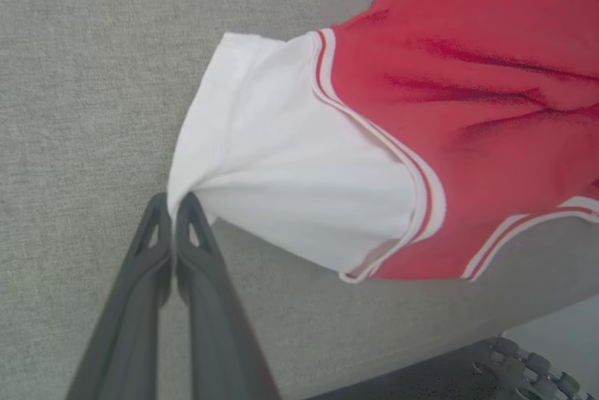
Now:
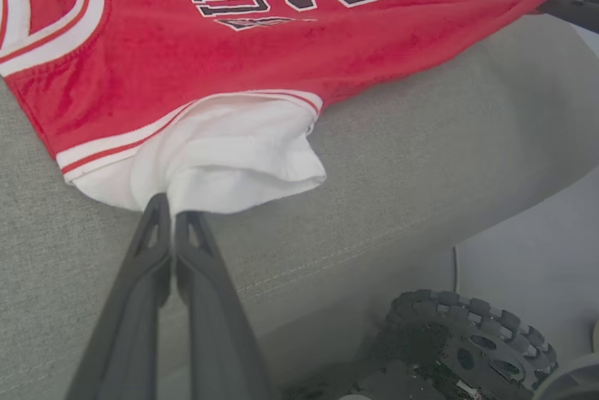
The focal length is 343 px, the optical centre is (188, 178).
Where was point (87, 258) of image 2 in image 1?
[168, 336]
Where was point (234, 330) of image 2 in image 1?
on the gripper
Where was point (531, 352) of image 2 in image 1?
out of view
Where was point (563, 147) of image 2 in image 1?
out of view
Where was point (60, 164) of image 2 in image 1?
hidden
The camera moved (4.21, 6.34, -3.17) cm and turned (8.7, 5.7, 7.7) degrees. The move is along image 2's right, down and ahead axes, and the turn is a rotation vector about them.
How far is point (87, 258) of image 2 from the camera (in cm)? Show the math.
Same point in image 1: (168, 336)
Lens distortion: small
Corrected for the turn = (168, 336) rotated by (-8.7, -5.7, -7.7) degrees = (157, 410)
Shift in y = 410 - 258 = 152 px
Pixels from centre = 410 - 178 = 232 px
Depth = (focal length * move down - pixels from centre * move ahead) / shift = (343 * 6.34 - 232 * (-3.17)) / 152 = (2174.62 - (-735.44)) / 152 = 2910.06 / 152 = 19.1 cm
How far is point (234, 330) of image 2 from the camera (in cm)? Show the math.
Same point in image 1: it moves with the camera, so can't triangulate
Depth: about 6.2 cm
